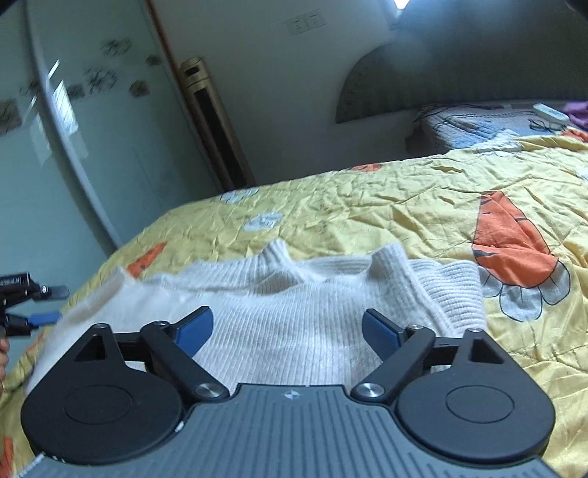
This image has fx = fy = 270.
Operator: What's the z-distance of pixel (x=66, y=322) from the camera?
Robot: about 0.285 metres
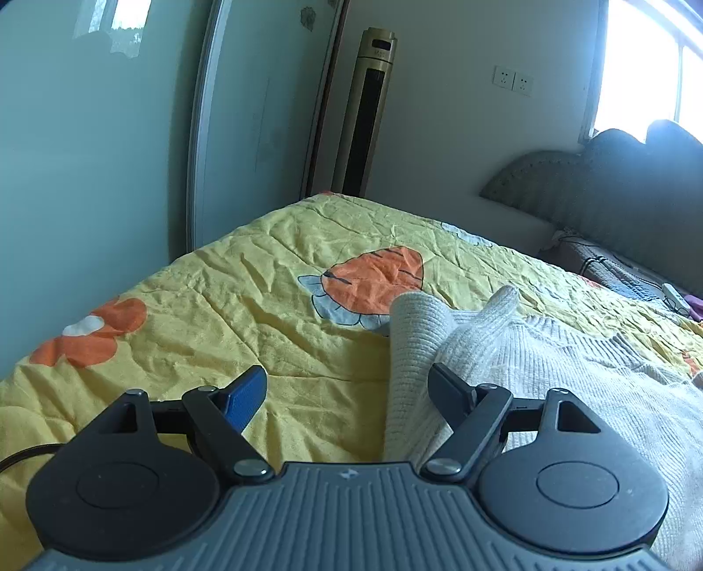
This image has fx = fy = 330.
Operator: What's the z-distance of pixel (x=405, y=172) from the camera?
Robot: about 1.285 metres
